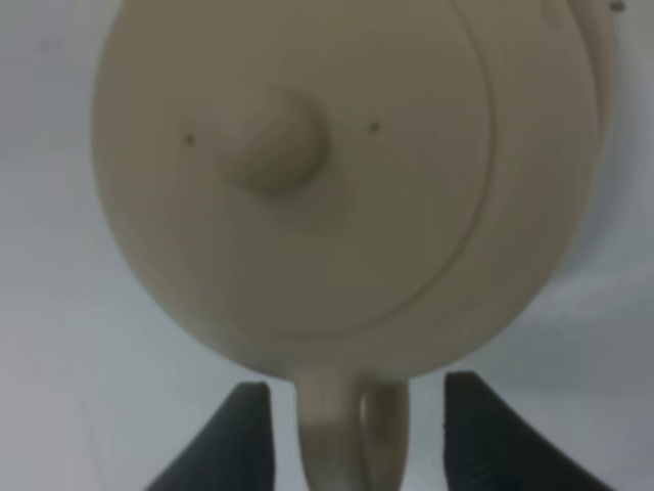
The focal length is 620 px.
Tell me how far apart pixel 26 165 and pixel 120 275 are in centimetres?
4.0

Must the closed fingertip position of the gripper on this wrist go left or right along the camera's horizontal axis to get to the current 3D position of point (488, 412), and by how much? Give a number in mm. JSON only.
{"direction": "right", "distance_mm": 23}

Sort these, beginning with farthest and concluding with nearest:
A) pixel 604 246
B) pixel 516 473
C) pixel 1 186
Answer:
1. pixel 1 186
2. pixel 604 246
3. pixel 516 473

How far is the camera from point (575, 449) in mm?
162

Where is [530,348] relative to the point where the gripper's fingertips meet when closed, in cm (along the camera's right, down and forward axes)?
(4.8, -0.4, 3.7)

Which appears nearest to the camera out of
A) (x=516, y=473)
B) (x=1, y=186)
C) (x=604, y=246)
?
(x=516, y=473)

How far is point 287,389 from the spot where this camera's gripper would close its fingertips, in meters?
0.060

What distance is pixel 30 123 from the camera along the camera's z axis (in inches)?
6.75

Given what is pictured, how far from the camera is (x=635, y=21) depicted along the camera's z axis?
0.440ft

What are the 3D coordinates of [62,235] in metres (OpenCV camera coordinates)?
(-0.076, -0.003, 0.178)

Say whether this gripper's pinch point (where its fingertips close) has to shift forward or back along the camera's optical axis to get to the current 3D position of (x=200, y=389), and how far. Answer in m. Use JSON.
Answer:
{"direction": "forward", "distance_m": 0.062}

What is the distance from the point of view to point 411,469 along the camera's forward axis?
172mm

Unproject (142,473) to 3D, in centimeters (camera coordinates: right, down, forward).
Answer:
(-5.7, 7.0, 19.3)

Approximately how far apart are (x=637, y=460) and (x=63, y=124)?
6.83 inches

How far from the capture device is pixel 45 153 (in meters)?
0.173

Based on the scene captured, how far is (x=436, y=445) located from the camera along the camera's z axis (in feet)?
0.556

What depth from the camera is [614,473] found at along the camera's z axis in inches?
6.33

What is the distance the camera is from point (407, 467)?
0.567 feet

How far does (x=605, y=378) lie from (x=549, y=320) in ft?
0.066

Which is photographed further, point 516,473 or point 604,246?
point 604,246

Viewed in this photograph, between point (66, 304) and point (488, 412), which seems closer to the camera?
point (488, 412)

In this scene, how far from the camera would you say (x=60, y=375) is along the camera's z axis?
7.50 inches

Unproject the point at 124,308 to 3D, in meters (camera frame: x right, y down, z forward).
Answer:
(-0.059, 0.018, 0.180)

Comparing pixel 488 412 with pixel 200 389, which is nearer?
pixel 488 412

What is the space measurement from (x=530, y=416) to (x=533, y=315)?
28 millimetres

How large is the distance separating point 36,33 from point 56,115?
21mm

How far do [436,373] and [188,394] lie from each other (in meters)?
0.073
